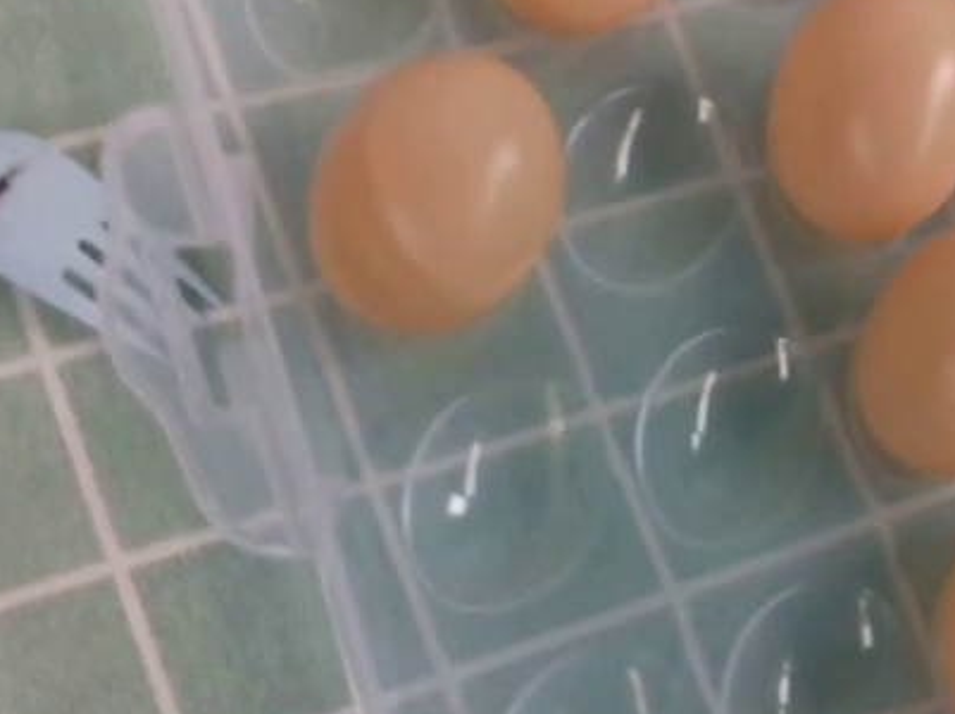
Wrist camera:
the lone egg depth from viewpoint:
26.2 centimeters
the lone egg_width:
4.4 centimeters
